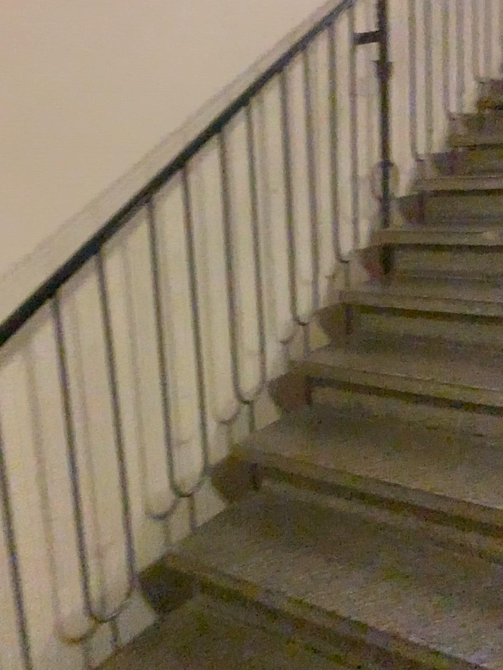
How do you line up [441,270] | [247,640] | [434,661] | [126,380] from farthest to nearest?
1. [441,270]
2. [126,380]
3. [247,640]
4. [434,661]

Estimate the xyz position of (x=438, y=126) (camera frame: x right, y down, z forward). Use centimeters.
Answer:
(83, -93, 318)

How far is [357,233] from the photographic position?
2773 mm

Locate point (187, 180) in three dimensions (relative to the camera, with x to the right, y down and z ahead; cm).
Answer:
(-18, -44, 202)

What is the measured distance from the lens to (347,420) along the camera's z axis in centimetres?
213

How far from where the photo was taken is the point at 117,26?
1.75m

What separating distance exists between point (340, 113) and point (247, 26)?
1.87 feet

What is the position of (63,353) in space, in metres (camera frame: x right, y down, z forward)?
(-0.46, 0.05, 1.75)

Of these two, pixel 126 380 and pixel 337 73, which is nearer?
pixel 126 380

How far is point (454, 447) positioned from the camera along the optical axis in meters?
1.91

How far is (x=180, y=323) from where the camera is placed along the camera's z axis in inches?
81.1

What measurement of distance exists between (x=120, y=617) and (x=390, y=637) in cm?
77

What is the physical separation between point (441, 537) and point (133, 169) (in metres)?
1.21

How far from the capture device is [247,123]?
7.26 feet

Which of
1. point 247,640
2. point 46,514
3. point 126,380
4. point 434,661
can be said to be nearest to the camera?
point 434,661

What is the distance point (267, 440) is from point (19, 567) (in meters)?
0.75

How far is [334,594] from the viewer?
158 cm

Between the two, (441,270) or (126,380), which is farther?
(441,270)

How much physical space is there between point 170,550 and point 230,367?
586mm

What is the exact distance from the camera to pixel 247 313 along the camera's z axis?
2.30 m

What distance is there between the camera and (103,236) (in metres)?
1.81

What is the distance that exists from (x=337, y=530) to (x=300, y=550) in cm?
12

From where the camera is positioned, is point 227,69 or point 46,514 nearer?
point 46,514
